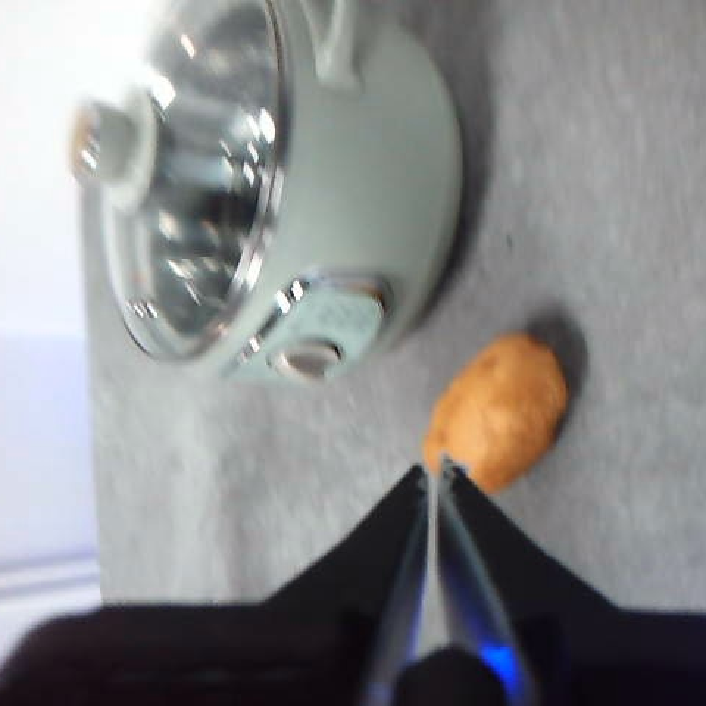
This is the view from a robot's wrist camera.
If the lid @ (150,169) rolls and bumps the orange-brown potato @ (496,415), does the orange-brown potato @ (496,415) get pushed right or left as the camera sees it? Return JSON. -> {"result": "right"}
Does nudging the orange-brown potato @ (496,415) on its left side, as the camera sees it, move it closer or farther, relative to the lid @ (150,169)? Return JSON. -> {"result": "farther"}
